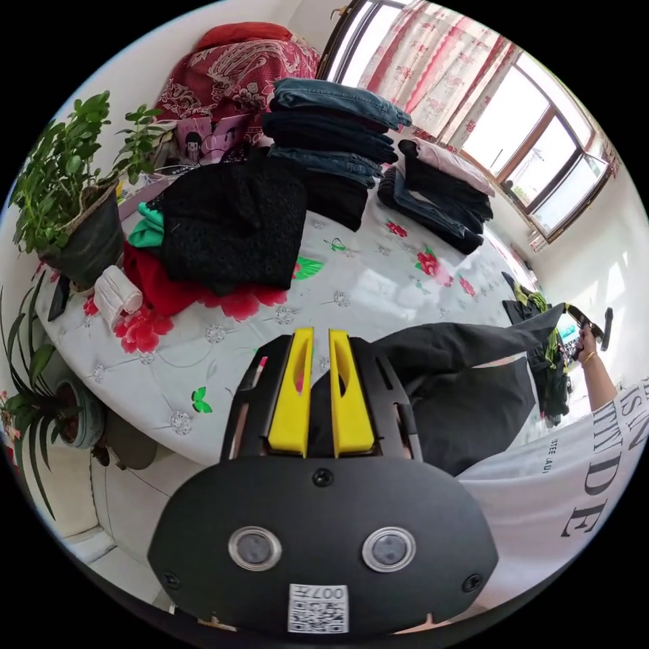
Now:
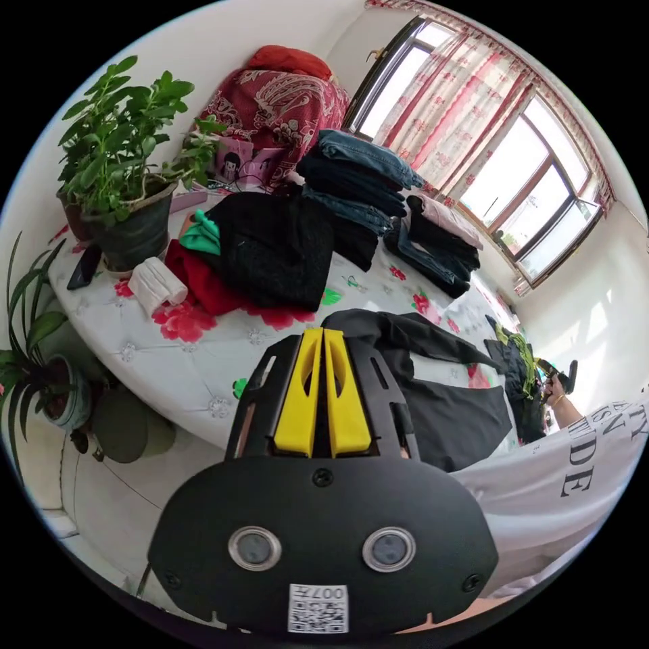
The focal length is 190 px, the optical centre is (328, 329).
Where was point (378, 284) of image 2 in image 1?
[373, 244]
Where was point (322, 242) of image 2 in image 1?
[289, 203]
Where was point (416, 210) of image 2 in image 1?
[409, 154]
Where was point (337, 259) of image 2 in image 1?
[317, 220]
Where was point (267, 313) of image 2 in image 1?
[226, 302]
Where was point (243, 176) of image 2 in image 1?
[207, 153]
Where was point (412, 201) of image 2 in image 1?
[404, 145]
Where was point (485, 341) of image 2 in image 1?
[503, 302]
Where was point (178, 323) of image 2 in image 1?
[136, 332]
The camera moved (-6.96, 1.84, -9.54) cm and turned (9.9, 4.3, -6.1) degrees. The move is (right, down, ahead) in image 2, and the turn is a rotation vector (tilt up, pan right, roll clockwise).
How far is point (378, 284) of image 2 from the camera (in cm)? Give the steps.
Match in image 1: (373, 244)
Lens distortion: too large to triangulate
Depth by eye ≈ 66.1 cm
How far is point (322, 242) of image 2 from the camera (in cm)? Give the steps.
Match in image 1: (289, 203)
Lens distortion: too large to triangulate
Depth by eye ≈ 47.7 cm
